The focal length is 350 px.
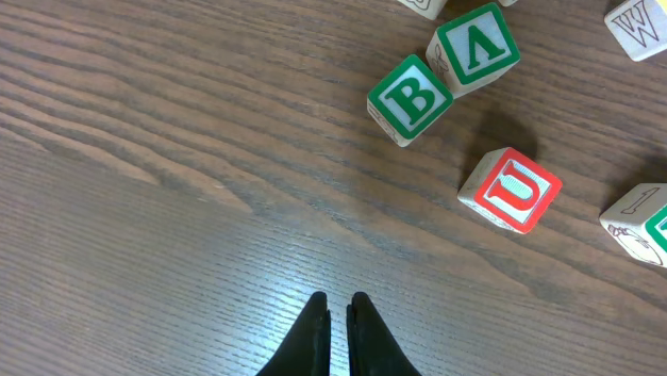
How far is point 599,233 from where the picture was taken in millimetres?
182

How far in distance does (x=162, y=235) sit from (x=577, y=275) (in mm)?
236

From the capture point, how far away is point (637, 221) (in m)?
0.156

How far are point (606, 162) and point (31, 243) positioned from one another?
0.340 m

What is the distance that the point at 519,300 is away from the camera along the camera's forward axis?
186 mm

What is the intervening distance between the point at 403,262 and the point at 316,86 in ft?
0.362

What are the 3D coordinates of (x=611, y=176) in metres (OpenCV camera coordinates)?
(0.148, -0.006, 0.181)

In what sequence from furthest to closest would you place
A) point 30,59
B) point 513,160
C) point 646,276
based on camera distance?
point 30,59
point 646,276
point 513,160

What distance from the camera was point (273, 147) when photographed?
0.199 m

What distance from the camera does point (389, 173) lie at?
0.193 metres

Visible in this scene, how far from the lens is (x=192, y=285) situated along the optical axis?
20.5 centimetres

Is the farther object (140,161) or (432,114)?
(140,161)

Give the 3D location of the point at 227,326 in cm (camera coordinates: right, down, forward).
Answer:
(-6.3, 8.2, 20.3)

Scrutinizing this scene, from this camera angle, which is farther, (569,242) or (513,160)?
(569,242)

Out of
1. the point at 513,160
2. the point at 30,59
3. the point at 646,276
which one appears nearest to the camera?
the point at 513,160

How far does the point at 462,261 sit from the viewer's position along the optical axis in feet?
0.621

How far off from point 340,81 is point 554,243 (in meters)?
0.147

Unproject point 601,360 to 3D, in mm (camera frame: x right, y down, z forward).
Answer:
(144, 93, 182)

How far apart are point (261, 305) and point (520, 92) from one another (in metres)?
0.188

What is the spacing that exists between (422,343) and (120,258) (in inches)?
7.31

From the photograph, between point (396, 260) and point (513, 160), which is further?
point (396, 260)

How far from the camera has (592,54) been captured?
0.596ft

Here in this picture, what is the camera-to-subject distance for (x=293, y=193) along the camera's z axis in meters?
0.198
